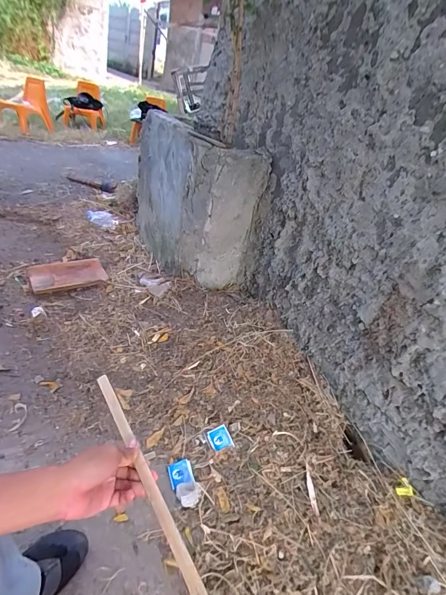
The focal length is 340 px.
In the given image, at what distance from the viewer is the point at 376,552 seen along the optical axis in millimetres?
774

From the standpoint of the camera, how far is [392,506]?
0.86 m

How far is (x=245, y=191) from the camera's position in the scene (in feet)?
4.12

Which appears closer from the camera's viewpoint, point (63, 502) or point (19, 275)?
point (63, 502)

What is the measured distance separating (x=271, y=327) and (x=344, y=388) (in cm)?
32.2

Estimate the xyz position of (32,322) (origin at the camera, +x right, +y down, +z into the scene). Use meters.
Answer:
(-0.678, 0.088, 1.214)

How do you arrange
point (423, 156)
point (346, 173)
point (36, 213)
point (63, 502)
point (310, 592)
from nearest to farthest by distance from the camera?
point (63, 502) → point (310, 592) → point (423, 156) → point (346, 173) → point (36, 213)

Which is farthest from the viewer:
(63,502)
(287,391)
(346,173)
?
(287,391)

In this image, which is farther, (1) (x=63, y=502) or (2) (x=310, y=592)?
(2) (x=310, y=592)

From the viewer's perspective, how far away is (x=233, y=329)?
1258mm

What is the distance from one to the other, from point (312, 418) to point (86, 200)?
1.71m

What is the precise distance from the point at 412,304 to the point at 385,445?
421 mm

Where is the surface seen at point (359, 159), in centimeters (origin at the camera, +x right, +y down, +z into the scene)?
(37.6, -37.9, 93.8)

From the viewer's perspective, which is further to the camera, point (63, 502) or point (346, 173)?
point (346, 173)

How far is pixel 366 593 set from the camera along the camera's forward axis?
0.71 m

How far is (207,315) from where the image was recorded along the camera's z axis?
1.29 metres

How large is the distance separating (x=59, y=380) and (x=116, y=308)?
34.5 centimetres

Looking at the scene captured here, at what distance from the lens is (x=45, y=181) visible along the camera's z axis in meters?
2.08

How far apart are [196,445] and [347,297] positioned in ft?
2.04

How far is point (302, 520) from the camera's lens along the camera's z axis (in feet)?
2.63

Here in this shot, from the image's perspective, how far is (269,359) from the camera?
118.6 centimetres

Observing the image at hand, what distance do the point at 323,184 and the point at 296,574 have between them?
100.7cm

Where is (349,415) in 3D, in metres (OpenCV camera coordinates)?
(0.398, 0.370, 1.070)
